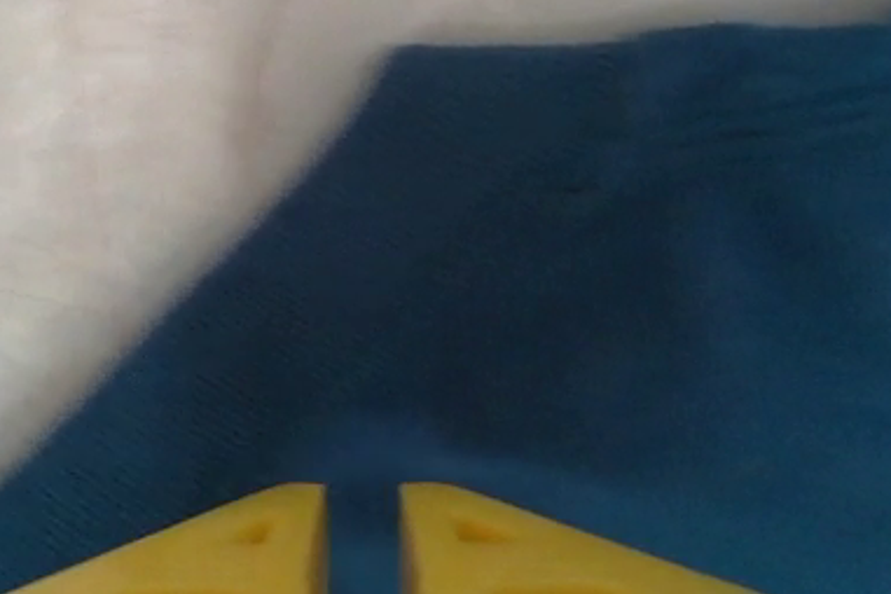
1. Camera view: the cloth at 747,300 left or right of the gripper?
right
